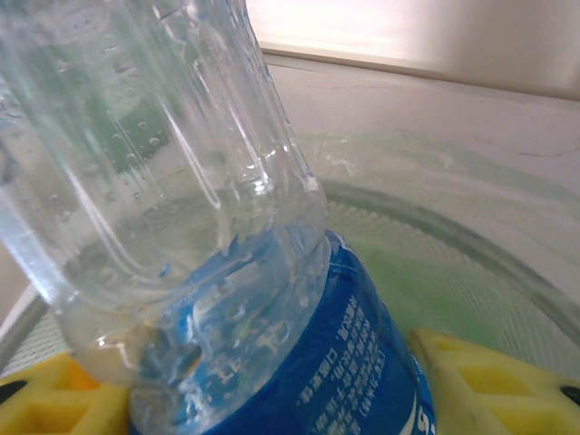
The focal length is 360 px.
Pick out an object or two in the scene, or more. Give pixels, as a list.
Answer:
- clear blue-labelled bottle (181,181)

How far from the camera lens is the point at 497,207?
0.38 m

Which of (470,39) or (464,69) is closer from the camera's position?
(470,39)

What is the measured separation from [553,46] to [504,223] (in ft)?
0.65

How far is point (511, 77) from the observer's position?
436 mm

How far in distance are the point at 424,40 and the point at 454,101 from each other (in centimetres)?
8.7

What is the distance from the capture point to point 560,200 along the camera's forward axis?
0.37 metres

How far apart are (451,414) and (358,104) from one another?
484mm

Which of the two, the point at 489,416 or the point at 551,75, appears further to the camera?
the point at 551,75

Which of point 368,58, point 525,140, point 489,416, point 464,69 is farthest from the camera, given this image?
point 368,58

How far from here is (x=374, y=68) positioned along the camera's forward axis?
0.53m

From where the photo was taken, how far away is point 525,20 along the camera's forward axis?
0.37 metres

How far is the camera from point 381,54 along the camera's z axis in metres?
0.51

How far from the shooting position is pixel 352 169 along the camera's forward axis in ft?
1.52

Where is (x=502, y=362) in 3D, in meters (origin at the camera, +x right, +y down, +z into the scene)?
(0.044, 0.030, 0.073)

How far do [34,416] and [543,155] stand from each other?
47.3cm

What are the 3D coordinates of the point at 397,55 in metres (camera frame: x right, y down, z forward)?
(0.153, -0.226, 0.495)

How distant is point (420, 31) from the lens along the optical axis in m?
0.44
